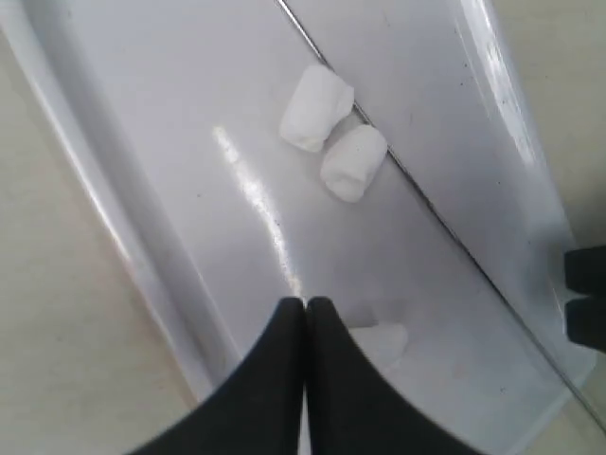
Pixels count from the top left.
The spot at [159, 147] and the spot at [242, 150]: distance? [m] Close to 0.029 m.
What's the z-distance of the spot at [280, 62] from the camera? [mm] Somewhere near 178 mm.
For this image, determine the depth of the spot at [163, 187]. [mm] Depth: 158 mm.
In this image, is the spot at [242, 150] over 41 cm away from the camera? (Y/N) N
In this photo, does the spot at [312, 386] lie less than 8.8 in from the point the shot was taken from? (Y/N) Y
